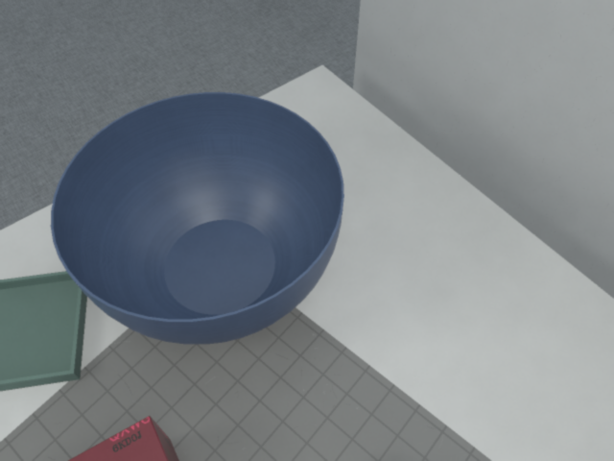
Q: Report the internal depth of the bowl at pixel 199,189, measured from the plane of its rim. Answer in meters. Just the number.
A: 0.114
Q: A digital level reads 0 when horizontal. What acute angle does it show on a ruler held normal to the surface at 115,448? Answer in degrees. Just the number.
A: 90
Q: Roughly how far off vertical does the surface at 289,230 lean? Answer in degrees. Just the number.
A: 50
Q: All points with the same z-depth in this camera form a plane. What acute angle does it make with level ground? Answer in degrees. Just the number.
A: 35
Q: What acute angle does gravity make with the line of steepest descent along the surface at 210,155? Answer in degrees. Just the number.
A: 30
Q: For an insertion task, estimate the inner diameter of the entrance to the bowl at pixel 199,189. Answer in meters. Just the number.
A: 0.224
